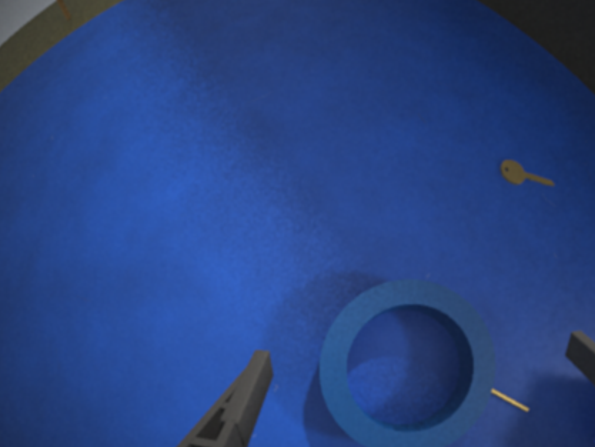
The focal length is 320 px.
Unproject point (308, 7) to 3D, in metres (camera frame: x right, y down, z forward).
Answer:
(0.002, -0.276, 0.352)

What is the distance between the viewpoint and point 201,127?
278 millimetres

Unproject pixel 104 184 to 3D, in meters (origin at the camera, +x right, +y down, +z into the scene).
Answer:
(-0.182, -0.037, 0.267)

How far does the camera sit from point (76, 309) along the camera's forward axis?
0.728 ft

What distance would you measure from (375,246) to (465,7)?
0.39m

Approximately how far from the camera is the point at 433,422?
0.499 feet

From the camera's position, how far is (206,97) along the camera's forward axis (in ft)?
0.96

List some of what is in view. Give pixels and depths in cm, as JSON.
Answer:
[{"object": "key", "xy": [520, 174], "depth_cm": 22.4}]

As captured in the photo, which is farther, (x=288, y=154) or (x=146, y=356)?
(x=288, y=154)

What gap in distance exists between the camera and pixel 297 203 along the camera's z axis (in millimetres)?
235

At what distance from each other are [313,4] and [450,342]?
41.0 centimetres

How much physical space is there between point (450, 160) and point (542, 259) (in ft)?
0.36

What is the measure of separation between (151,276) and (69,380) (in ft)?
0.40

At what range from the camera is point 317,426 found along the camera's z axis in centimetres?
17.2

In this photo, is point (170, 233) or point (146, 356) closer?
point (146, 356)

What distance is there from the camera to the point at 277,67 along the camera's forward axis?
0.989ft

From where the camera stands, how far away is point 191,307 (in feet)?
0.70
